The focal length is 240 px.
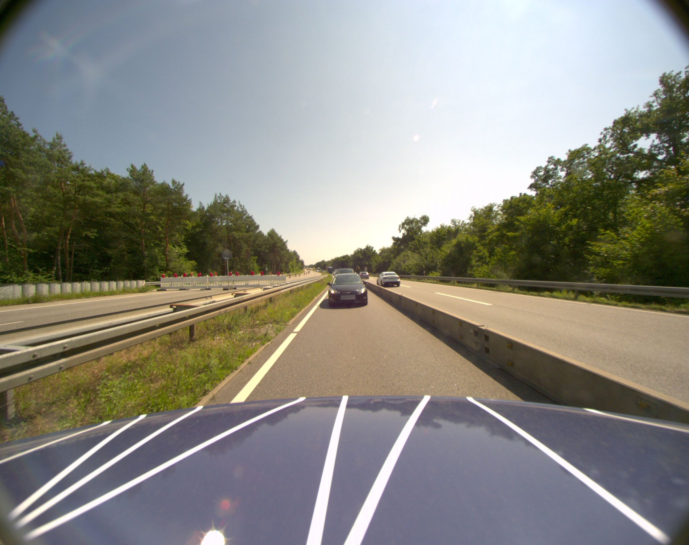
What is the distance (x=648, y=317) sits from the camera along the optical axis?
763cm

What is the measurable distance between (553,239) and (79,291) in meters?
31.5

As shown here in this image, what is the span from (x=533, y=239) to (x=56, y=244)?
4949 centimetres

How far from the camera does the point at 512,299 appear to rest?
12610mm

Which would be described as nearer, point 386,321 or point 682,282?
point 386,321

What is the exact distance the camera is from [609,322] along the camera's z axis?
23.2ft

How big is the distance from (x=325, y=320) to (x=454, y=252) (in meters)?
26.7

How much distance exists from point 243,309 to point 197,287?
51.0ft

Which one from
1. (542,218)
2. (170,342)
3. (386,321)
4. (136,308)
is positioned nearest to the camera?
(170,342)

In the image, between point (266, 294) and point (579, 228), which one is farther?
point (579, 228)

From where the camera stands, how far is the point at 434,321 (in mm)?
6095

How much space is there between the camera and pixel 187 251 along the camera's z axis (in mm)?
38624

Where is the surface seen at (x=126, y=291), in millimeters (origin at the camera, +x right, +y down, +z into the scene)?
(-14846, 1089, 16342)

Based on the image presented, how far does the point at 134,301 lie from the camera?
41.3 feet

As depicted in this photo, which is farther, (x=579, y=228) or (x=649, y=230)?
(x=579, y=228)

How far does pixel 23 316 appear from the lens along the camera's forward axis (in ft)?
27.1

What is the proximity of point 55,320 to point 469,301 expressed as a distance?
15977 mm

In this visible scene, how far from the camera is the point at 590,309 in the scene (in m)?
9.24

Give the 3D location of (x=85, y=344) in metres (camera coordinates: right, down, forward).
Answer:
(-3.40, 0.90, 3.16)

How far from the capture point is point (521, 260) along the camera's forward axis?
1988 cm

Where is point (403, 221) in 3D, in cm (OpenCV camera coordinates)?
(1754, -1647, 7422)

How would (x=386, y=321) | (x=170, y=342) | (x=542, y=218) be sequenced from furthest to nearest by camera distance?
(x=542, y=218) > (x=386, y=321) > (x=170, y=342)

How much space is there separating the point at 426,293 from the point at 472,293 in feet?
9.65
